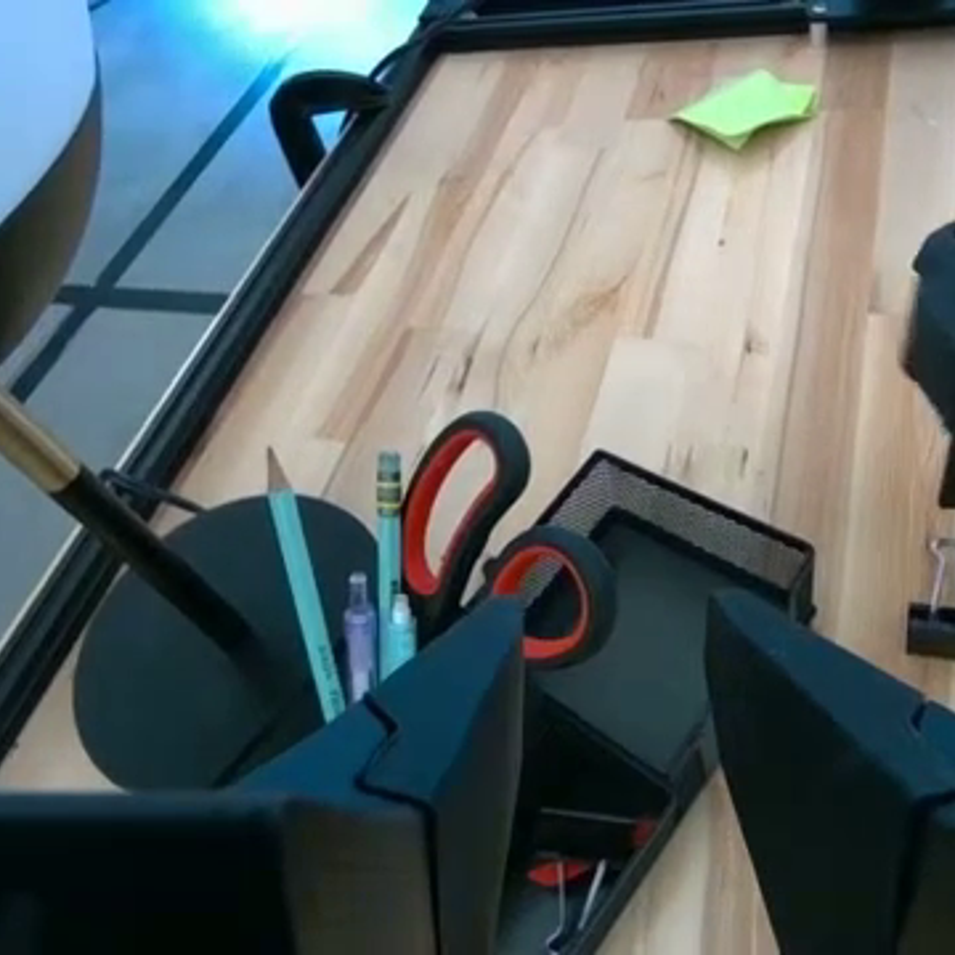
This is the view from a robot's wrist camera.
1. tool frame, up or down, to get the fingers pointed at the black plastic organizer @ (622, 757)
down
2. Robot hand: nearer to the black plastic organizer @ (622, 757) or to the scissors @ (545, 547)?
scissors
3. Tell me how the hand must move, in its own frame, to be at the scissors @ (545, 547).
1.0 cm left; 3.4 cm down; 10.4 cm forward
